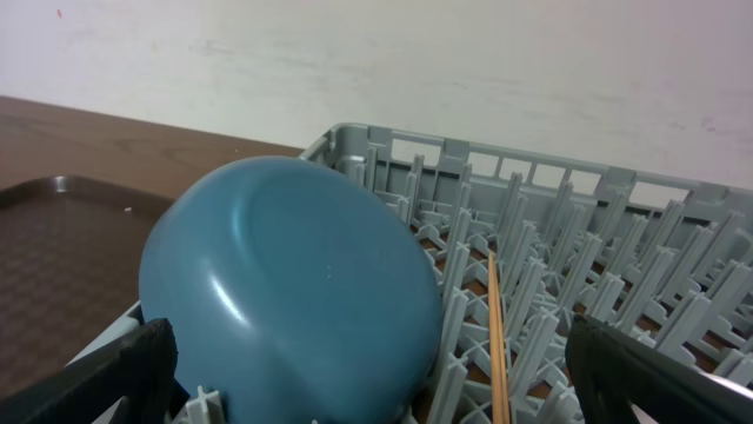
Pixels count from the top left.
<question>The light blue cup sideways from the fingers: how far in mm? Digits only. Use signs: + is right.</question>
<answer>-44</answer>
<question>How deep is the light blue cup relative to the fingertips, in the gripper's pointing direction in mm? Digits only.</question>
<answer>90</answer>
